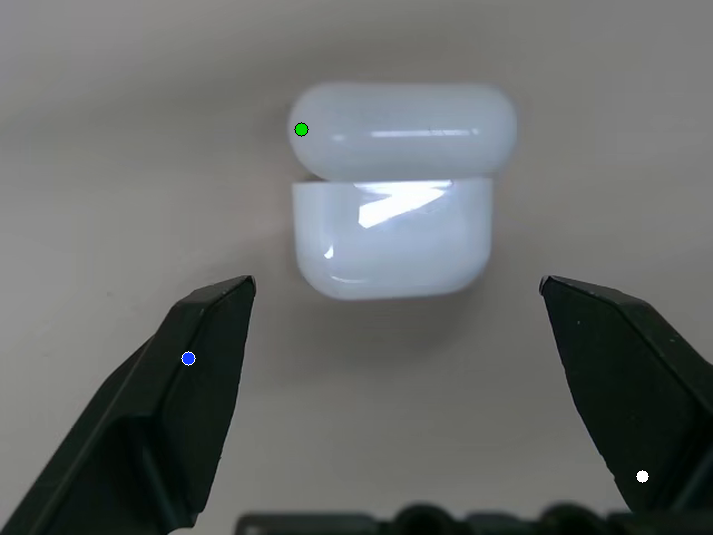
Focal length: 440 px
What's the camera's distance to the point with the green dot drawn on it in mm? Approximately 88 mm
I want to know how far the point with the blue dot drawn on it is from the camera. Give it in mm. Approximately 65 mm
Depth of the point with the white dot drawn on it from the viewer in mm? Approximately 68 mm
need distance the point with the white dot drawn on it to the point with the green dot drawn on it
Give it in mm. Approximately 85 mm
